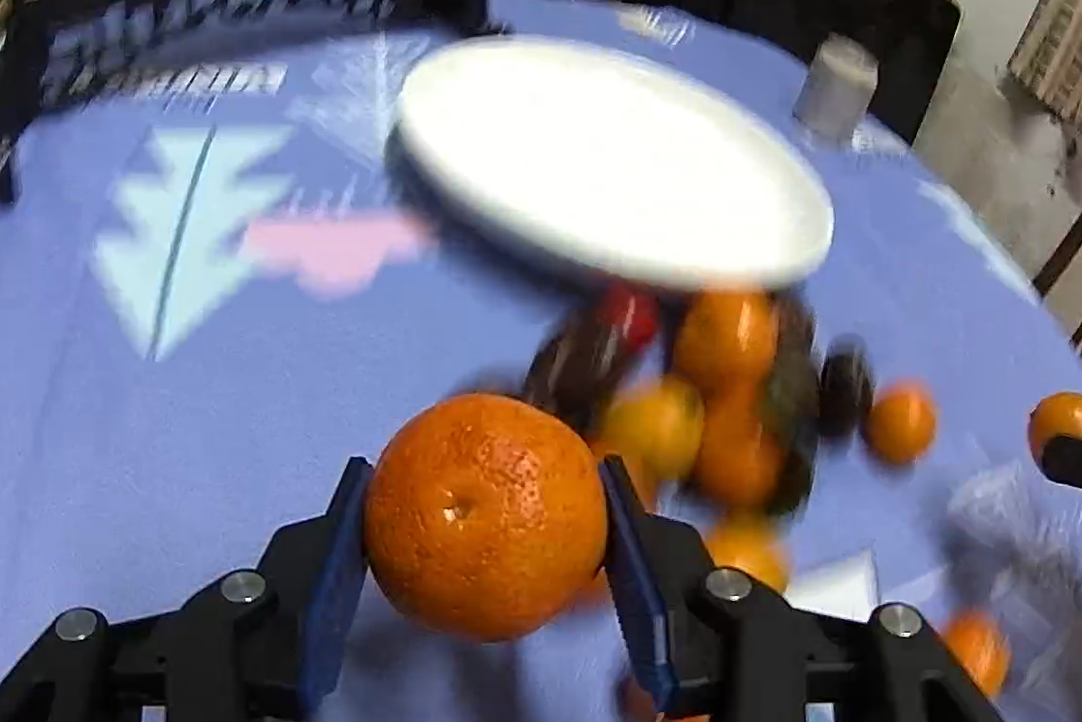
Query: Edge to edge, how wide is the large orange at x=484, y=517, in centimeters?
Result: 4.2 cm.
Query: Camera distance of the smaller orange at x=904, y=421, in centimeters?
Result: 21.5 cm.
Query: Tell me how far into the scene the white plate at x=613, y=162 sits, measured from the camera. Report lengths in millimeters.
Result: 348 mm.
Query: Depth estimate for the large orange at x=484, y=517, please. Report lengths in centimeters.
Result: 9.0 cm.
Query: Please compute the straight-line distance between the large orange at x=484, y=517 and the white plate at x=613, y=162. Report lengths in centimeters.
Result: 29.7 cm.
